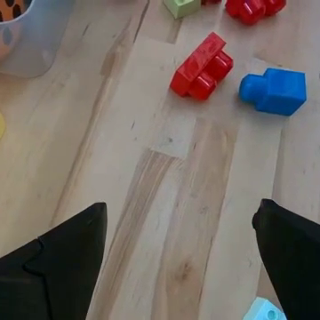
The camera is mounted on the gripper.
Prompt: how much do i slide the jaws over and up or down so they're lined up on the red block at [202, 67]
Answer in mm.
Response: right by 36 and up by 47

Prompt: If I'm looking through this camera, how far away is the red block at [202, 67] in mm?
Response: 275

